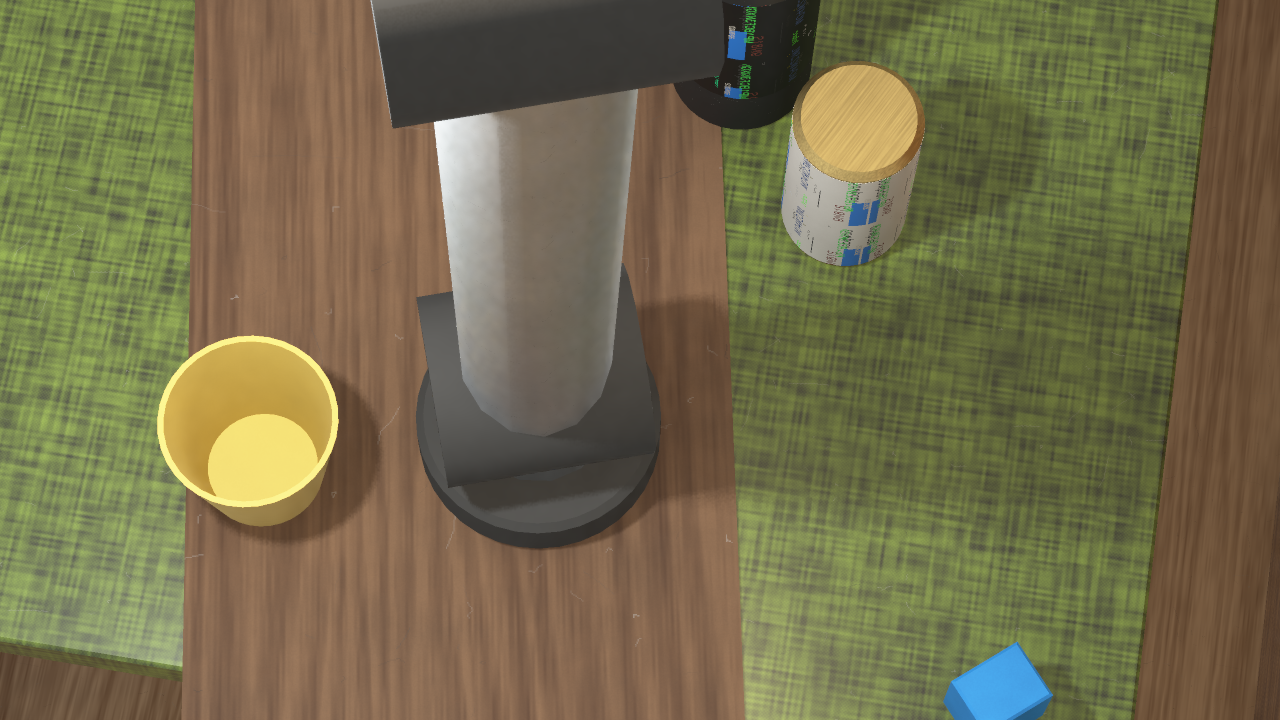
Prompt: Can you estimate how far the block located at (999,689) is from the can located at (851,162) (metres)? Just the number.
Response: 0.27

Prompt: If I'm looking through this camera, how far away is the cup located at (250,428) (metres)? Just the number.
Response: 1.69

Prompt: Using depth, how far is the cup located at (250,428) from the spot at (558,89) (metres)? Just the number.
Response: 0.73

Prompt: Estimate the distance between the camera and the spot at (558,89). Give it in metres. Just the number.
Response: 0.99

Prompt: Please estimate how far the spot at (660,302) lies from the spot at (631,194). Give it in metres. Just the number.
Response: 0.06

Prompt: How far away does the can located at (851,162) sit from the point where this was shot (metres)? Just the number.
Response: 1.61

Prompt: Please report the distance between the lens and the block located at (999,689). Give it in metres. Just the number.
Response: 1.60

